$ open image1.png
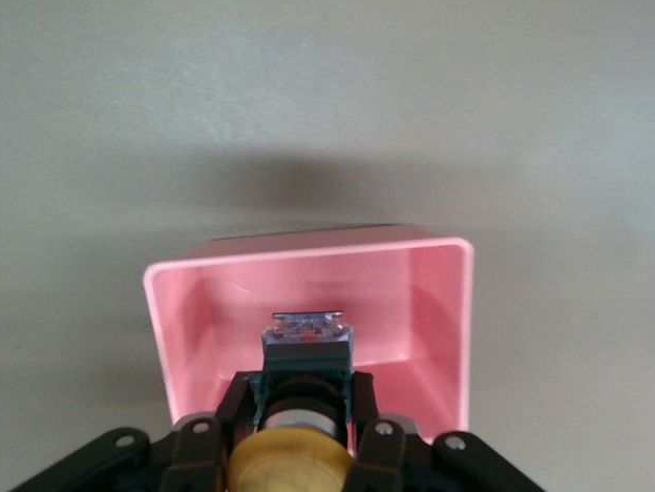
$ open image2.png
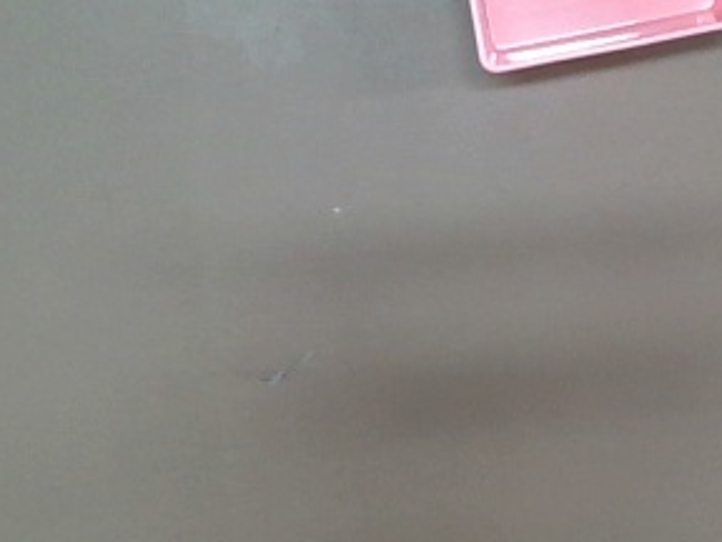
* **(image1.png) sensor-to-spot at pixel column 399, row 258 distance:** 250mm
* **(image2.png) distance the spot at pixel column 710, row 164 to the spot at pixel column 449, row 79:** 157mm
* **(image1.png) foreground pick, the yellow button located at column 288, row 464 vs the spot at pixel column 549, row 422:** the yellow button located at column 288, row 464
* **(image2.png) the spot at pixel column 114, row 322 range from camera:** 597mm
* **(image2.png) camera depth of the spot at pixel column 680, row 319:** 561mm
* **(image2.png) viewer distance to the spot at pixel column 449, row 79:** 546mm
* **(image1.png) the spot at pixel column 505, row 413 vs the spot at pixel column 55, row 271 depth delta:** 58mm
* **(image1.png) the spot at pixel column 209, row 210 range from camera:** 236mm
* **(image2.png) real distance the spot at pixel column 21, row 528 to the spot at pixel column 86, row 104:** 271mm
